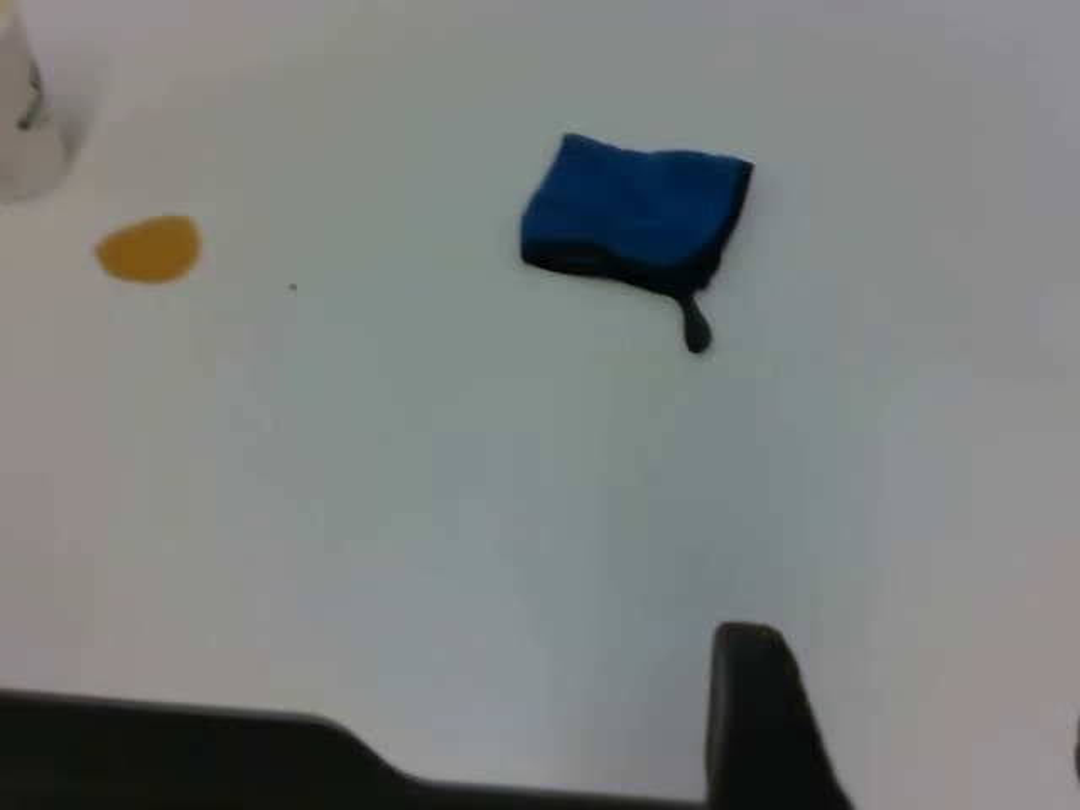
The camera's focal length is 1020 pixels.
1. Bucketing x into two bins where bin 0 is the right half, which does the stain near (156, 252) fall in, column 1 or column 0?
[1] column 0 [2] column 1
2
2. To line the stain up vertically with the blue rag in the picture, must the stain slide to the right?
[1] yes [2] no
1
